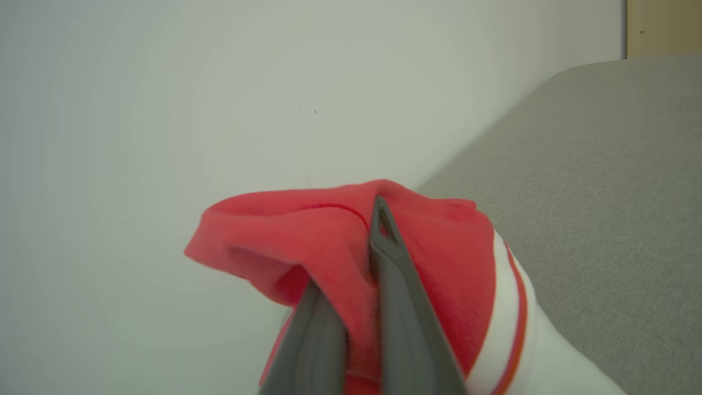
The photo places point (352, 111) at a depth of 50.2 centimetres.
Of point (190, 112) and point (403, 152), the camera is farther from point (403, 152).
The 3D distance between point (190, 112) and point (622, 46) comes to 145.9 centimetres.
From the viewpoint of this photo, point (523, 212) is 35.9 centimetres away.
From the viewpoint of this photo, point (622, 46) is 96.6 centimetres away.
Between point (352, 111) and point (128, 65), the distance is 33.3 centimetres.
Going straight from point (174, 51) to point (523, 212) covers 50.9 centimetres.
The camera is separated from point (128, 65) by 32.5 centimetres.
